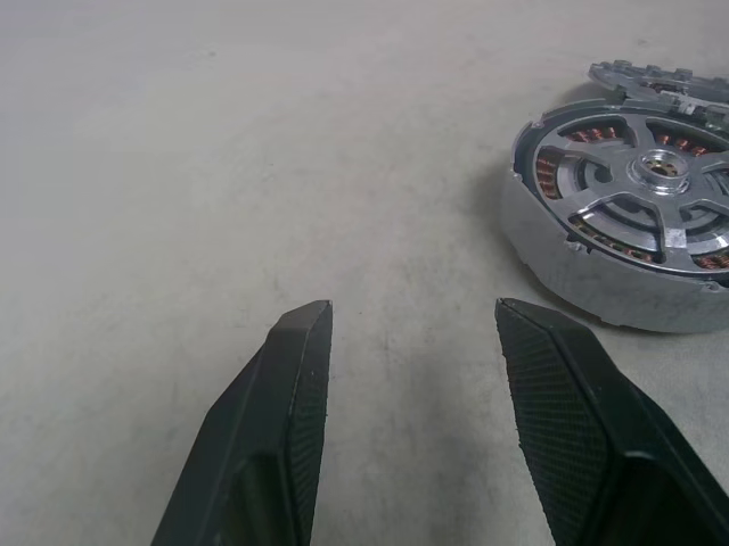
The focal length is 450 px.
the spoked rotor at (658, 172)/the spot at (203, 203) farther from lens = the spot at (203, 203)
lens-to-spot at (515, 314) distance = 3.8 inches
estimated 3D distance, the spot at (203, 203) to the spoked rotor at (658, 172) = 6.6 inches
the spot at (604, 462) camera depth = 2.4 inches
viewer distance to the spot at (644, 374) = 5.0 inches
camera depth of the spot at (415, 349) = 5.3 inches
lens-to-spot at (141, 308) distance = 6.1 inches
